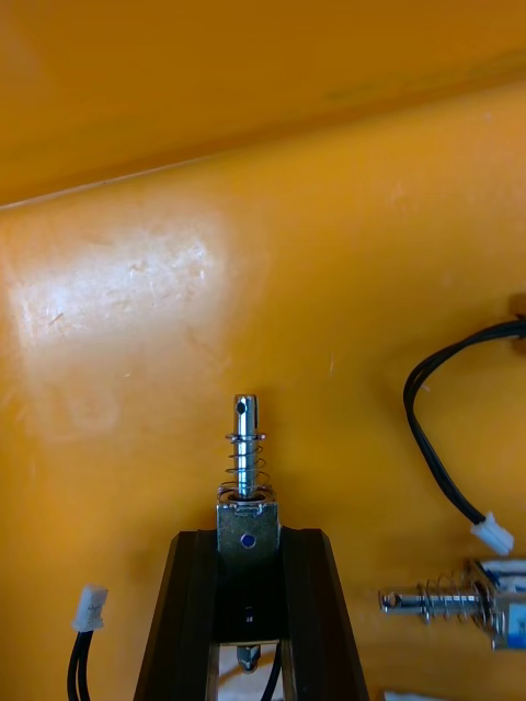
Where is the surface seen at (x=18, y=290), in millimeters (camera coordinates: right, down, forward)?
(-61, -13, 111)

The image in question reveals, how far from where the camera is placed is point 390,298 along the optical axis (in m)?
0.11

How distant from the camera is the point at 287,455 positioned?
0.362 ft

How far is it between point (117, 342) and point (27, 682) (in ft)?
0.32

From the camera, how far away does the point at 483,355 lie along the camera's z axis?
10.7 cm

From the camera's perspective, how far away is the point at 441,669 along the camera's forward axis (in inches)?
4.41

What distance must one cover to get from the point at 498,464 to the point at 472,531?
1.8cm

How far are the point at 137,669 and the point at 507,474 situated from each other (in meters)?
0.11

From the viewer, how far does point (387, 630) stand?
112 mm

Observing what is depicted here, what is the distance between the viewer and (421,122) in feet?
0.34

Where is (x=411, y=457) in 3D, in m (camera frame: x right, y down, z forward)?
(0.040, 0.030, 0.109)

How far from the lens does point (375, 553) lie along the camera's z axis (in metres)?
0.11

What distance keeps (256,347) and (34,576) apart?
3.40 inches

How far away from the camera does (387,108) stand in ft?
0.34

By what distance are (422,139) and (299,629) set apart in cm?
11.0

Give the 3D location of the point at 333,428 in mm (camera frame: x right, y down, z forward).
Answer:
(21, 23, 110)

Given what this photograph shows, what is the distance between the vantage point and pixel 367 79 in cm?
9.0

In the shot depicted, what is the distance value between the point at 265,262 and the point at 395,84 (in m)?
0.05
